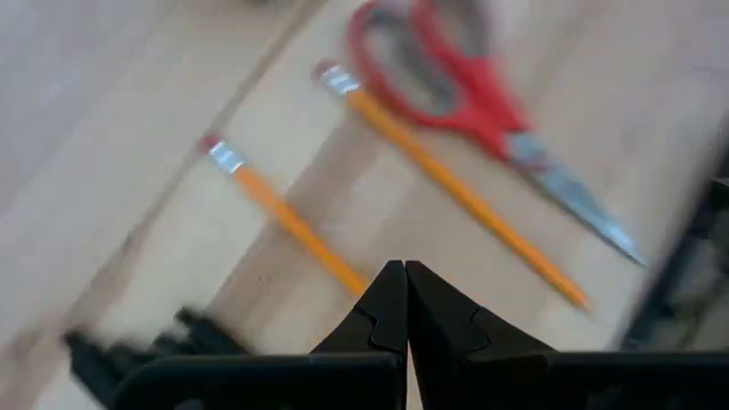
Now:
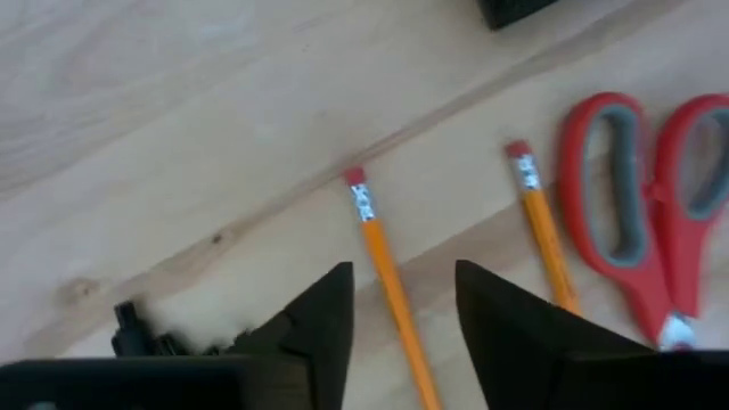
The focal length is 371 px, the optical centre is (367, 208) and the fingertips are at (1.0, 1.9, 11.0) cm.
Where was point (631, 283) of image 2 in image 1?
[463, 122]
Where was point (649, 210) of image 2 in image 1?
[443, 67]
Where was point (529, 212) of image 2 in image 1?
[361, 112]
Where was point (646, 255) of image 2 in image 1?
[460, 98]
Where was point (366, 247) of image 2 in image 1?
[250, 195]
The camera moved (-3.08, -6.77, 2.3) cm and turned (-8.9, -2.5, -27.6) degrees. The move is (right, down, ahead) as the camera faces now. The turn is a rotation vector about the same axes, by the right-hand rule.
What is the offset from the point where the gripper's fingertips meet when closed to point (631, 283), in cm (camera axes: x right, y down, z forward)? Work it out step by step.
Same point in image 1: (463, 122)
Lens distortion: small
Without the rotation = (463, 122) rotated by (8.9, 2.5, 27.6) degrees = (529, 122)
Parallax in y = 122 - 283 = -161 px
Pixels from centre = 122 - 208 = -86 px
Depth = (focal length × move down - pixels from centre × move ahead) / parallax = (371 × (-6.77) - (-86) × 2.3) / (-161) = (-2511.67 - (-197.8)) / (-161) = -2313.87 / (-161) = 14.4 cm
Right of the camera = (x - centre x) × depth / focal length = (631 - 367) × 14.4 / 371 = 10.2 cm
Down from the camera = (y - centre y) × depth / focal length = (283 - 208) × 14.4 / 371 = 2.9 cm
Offset = (right, down, depth) - fingertips = (10.2, 2.9, 14.4) - (1.0, 1.9, 11.0) = (9.2, 1.0, 3.4) cm
Between the fingers? no
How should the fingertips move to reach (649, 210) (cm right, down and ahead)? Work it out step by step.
Same point in image 1: (443, 67)
Lens distortion: small
Without the rotation = (443, 67) rotated by (8.9, 2.5, 27.6) degrees = (541, 57)
Parallax in y = 57 - 210 = -153 px
Pixels from centre = 57 - 208 = -151 px
Depth = (focal length × move down - pixels from centre × move ahead) / parallax = (371 × (-6.77) - (-151) × 2.3) / (-153) = (-2511.67 - (-347.3)) / (-153) = -2164.37 / (-153) = 14.1 cm
Right of the camera ≈ 10.9 cm
Down from the camera ≈ 0.0 cm
Offset = (right, down, depth) - fingertips = (10.9, 0.0, 14.1) - (1.0, 1.9, 11.0) = (9.9, -1.9, 3.1) cm
Between the fingers? no
